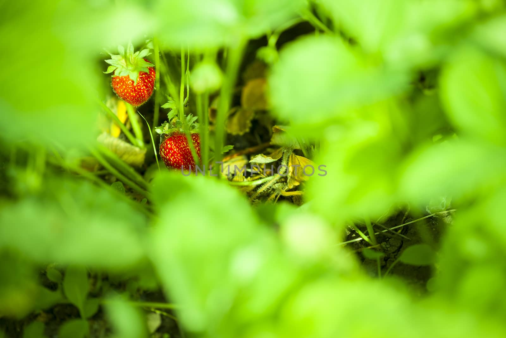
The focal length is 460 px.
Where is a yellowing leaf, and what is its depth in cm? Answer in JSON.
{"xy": [299, 170], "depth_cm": 30.9}
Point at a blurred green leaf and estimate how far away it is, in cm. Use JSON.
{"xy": [198, 244], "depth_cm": 17.7}
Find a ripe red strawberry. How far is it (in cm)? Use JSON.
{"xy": [132, 75], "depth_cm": 31.6}
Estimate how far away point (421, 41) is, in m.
0.187
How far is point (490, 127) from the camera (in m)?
0.179
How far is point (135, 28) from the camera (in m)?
0.182
